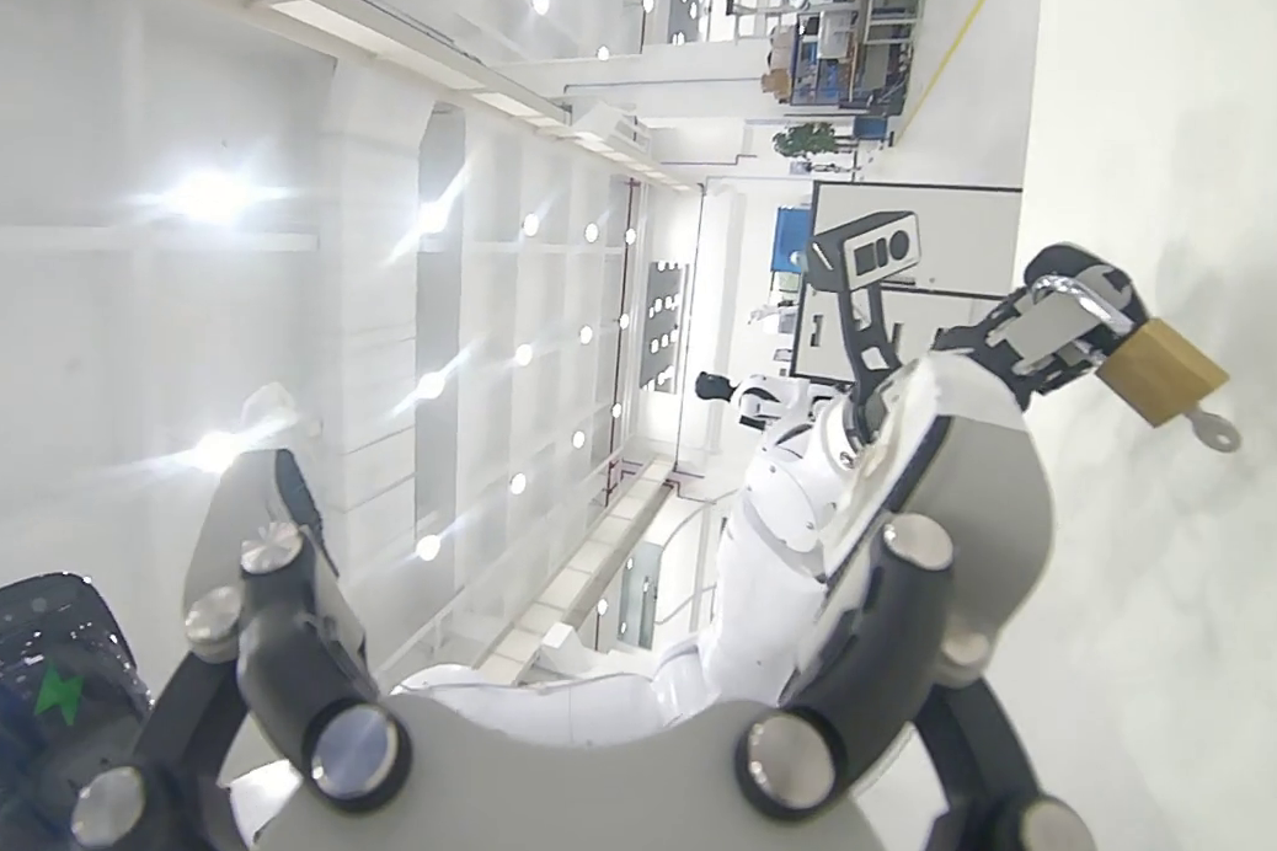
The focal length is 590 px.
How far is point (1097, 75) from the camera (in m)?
0.421
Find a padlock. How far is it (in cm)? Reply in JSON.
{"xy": [1160, 373], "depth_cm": 22.7}
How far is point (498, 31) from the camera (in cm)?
472.4
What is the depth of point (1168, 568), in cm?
28.7
